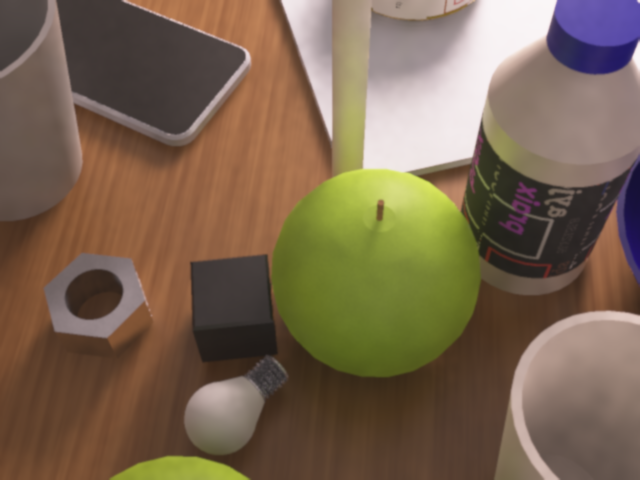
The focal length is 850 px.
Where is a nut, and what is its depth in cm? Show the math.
Pixel: (90, 284)
Edges: (80, 254), (114, 357)
Span in pixels = √((114 − 80)² + (357 − 254)²) = 108 px
Actual span ≈ 4.7 cm
Depth = focal length × actual span / span in pixels = 850 × 4.7 / 108 = 37.0 cm
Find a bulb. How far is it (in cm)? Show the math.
Pixel: (231, 408)
Edges: (188, 434), (277, 389)
Span in pixels = √((277 − 188)² + (434 − 389)²) = 100 px
Actual span ≈ 4.0 cm
Depth = focal length × actual span / span in pixels = 850 × 4.0 / 100 = 34.0 cm
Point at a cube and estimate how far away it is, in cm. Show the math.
Pixel: (233, 308)
Edges: (227, 258), (237, 358)
Span in pixels = √((237 − 227)² + (358 − 258)²) = 100 px
Actual span ≈ 4.3 cm
Depth = focal length × actual span / span in pixels = 850 × 4.3 / 100 = 36.5 cm
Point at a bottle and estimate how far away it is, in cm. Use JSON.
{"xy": [555, 146], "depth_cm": 29.8}
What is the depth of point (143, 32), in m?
0.460
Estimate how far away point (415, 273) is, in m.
0.303
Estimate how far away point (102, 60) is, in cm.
44.9
